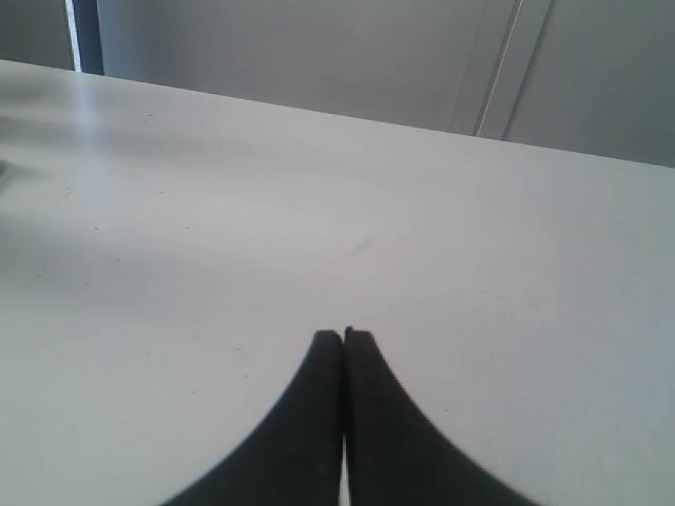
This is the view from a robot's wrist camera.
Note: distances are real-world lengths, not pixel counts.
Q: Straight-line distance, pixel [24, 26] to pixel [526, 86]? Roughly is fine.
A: Looks like 993 millimetres.
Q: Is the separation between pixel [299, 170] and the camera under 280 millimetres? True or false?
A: False.
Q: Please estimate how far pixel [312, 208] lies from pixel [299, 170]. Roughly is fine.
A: I'd say 86 millimetres.
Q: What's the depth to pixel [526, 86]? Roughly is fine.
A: Close to 1054 millimetres.
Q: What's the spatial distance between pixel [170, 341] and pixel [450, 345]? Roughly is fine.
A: approx 191 millimetres
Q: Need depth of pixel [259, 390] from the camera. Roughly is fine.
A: Around 309 millimetres.
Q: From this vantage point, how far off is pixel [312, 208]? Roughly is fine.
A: Estimated at 502 millimetres.
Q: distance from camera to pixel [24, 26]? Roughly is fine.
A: 1014 millimetres from the camera.
